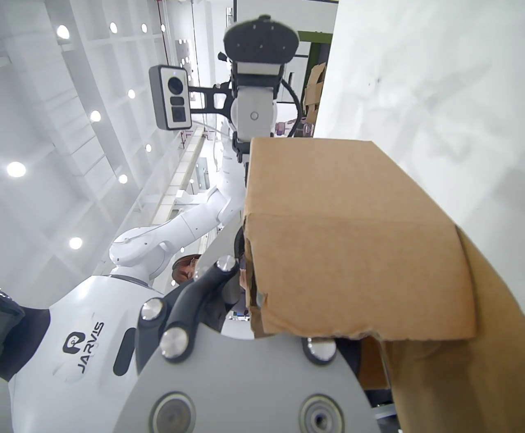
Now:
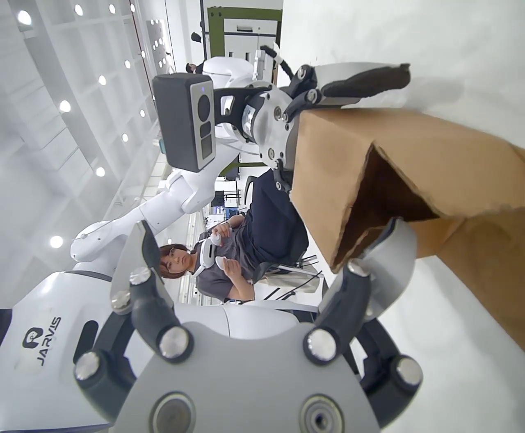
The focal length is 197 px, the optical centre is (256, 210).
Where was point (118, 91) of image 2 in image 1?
[145, 104]
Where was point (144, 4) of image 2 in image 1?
[174, 25]
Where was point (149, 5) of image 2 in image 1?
[179, 26]
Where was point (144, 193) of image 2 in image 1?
[162, 201]
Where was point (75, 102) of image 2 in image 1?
[105, 113]
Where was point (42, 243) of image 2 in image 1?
[63, 244]
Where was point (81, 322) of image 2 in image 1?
[123, 329]
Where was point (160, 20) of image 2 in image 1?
[187, 40]
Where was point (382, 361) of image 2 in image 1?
on the gripper
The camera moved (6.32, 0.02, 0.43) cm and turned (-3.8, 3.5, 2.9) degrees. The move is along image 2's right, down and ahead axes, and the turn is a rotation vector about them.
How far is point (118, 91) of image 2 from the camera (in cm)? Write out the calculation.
Match in image 1: (145, 104)
Lens distortion: too large to triangulate
Depth by eye ~ 522.3 cm
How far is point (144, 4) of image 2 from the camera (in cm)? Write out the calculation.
Match in image 1: (174, 25)
Lens distortion: too large to triangulate
Depth by eye ~ 523.2 cm
